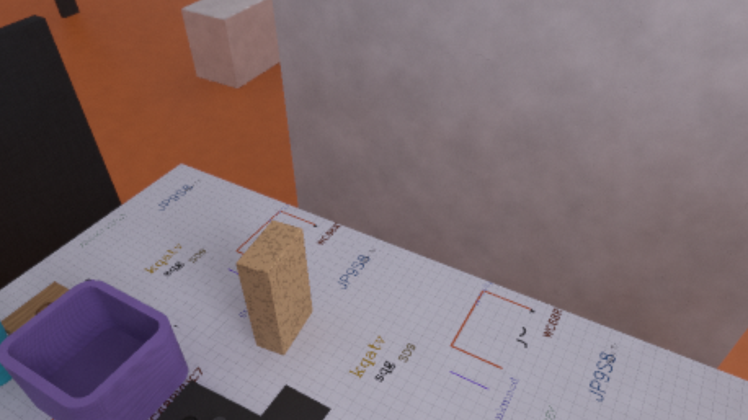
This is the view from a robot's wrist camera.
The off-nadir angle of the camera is 51 deg.
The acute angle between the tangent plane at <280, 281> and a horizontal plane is 90 deg.
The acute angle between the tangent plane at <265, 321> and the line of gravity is 0 deg.
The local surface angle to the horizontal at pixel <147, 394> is 90 deg.
